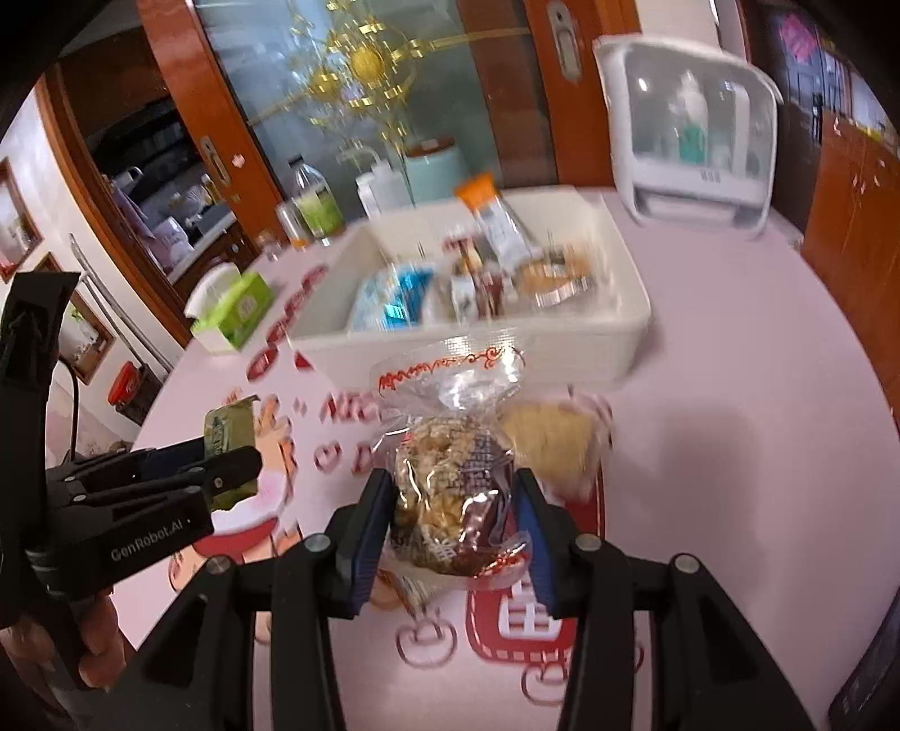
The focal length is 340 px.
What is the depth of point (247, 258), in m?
1.450
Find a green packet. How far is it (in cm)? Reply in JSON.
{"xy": [226, 425], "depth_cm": 16.7}
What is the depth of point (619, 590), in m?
0.059
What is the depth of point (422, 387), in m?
0.129
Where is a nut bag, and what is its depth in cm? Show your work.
Pixel: (445, 450)
Edge pixels: (382, 466), (513, 462)
Size in the image = √((513 - 382)² + (466 - 462)²) = 131 px
Physical size ≈ 4.6 cm
Distance from the camera = focal length × physical size / size in the image = 340 × 4.6 / 131 = 11.9 cm
